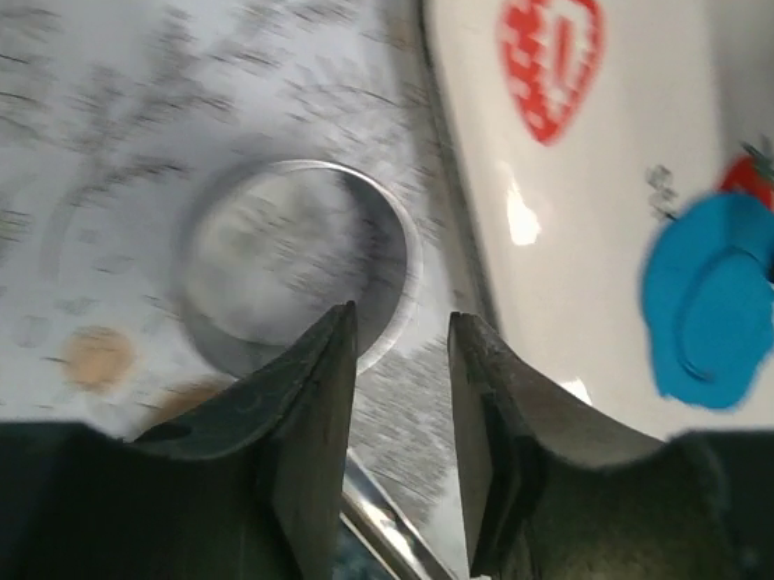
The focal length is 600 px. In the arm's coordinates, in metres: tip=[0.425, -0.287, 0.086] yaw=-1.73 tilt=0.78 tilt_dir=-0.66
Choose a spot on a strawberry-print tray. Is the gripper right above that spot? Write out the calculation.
Strawberry-print tray: pixel (672, 48)
Where the gripper would land: (320, 266)
Offset right in the image ~ 0.150 m
Offset up in the image ~ 0.080 m
Image right, in the arm's axes = (cos(yaw), sin(yaw)) = (cos(-1.73), sin(-1.73)) = (-0.159, -0.987)
Image up, in the arm's axes = (-sin(yaw), cos(yaw)) = (0.987, -0.159)
Move = offset right * image right + offset up * image up = 0.150 * (-0.159, -0.987) + 0.080 * (0.987, -0.159) = (0.055, -0.161) m
New position = tip + move = (0.425, -0.287) + (0.055, -0.161) = (0.480, -0.448) m
Distance to move = sqrt(0.055**2 + (-0.161)**2) = 0.170 m
Lined up (within 0.02 m)? 0.170 >= 0.02, so no
